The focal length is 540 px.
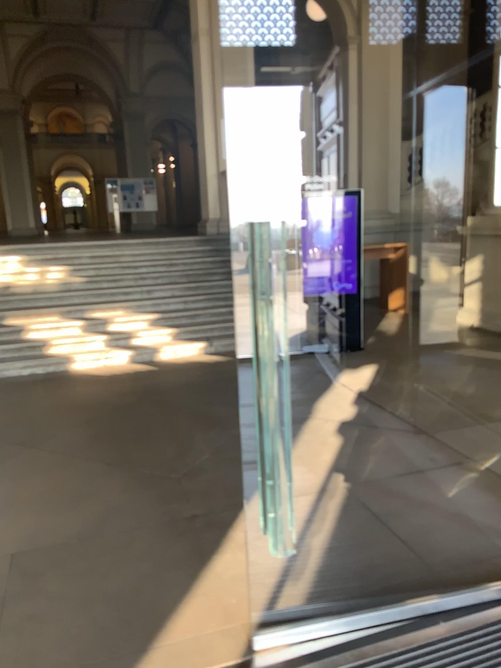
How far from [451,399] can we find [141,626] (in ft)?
10.8

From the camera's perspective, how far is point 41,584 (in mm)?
2371

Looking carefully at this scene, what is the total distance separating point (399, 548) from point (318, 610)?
592mm

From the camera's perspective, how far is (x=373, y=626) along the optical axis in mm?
2053

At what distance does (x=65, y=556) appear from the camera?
8.44 feet

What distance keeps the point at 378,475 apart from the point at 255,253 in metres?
1.97

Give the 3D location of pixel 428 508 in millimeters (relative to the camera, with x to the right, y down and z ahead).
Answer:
(938, 957, 2861)

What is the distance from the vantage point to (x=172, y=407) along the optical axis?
4578 millimetres

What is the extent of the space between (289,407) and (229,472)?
1258mm

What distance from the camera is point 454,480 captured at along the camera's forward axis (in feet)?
10.4

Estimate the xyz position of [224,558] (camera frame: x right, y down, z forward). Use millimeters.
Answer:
(-115, 1066, 2504)

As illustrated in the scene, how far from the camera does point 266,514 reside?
9.22ft

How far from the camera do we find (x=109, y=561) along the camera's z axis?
252 centimetres

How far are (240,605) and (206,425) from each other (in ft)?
6.61

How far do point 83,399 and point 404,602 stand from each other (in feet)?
11.1

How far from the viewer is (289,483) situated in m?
3.16

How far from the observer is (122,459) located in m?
3.62

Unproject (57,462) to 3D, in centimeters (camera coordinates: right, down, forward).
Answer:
(-127, 90, 361)
